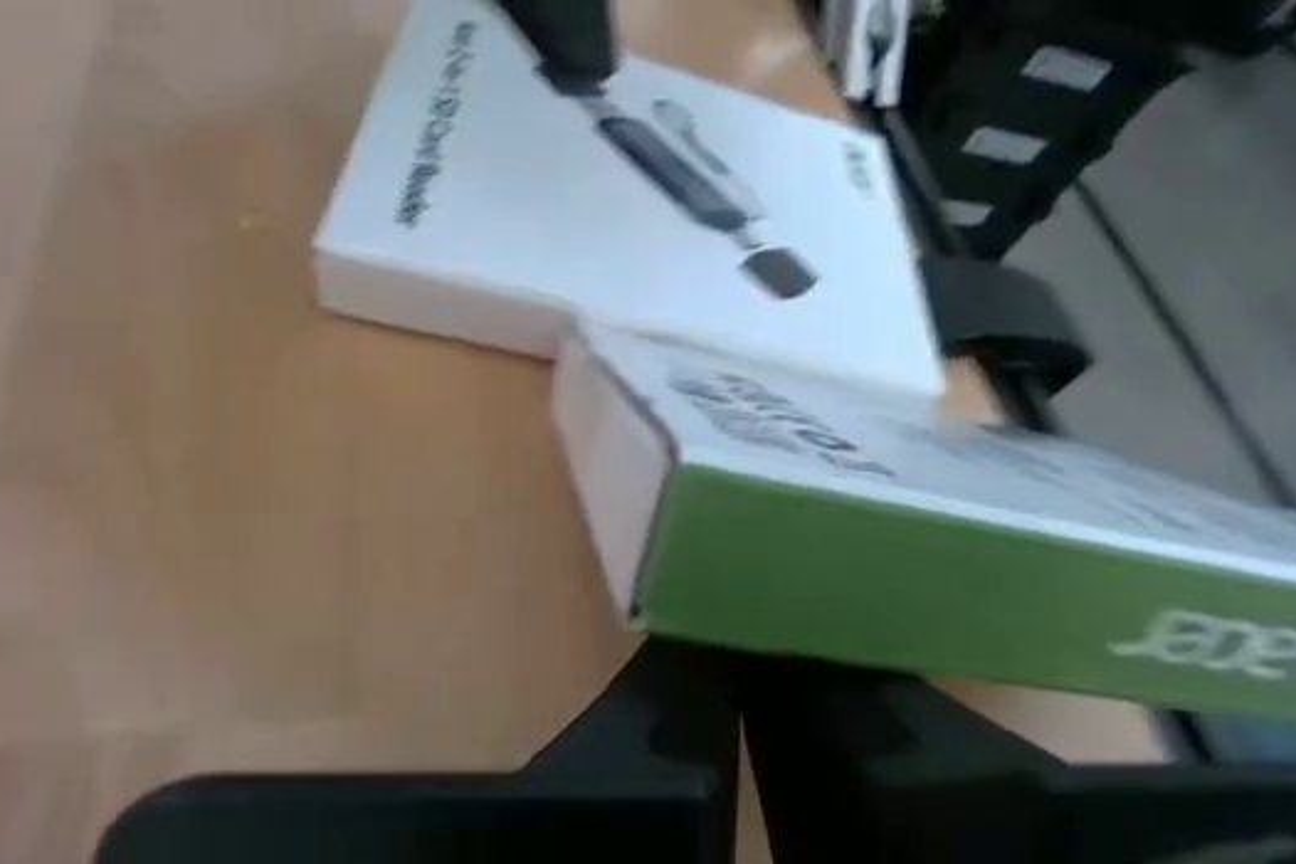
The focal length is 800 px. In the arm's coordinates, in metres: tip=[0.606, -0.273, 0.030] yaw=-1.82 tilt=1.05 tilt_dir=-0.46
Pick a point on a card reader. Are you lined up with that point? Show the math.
Card reader: at (628, 183)
Where the gripper would land if it went straight down: (729, 592)
Error right in the picture ≈ -0.017 m
Error up in the picture ≈ 0.090 m
Picture right, in the arm's axes = (cos(yaw), sin(yaw)) = (cos(-1.82), sin(-1.82)) = (-0.247, -0.969)
Picture up, in the arm's axes = (-sin(yaw), cos(yaw)) = (0.969, -0.247)
Move = error right · picture right + error up · picture up = -0.017 · (-0.247, -0.969) + 0.090 · (0.969, -0.247) = (0.091, -0.006) m
New position = tip + move = (0.606, -0.273) + (0.091, -0.006) = (0.697, -0.279) m
Length of the move = √(0.091² + (-0.006)²) = 0.091 m
Lined up (within 0.02 m)? 0.091 ≥ 0.02, so no
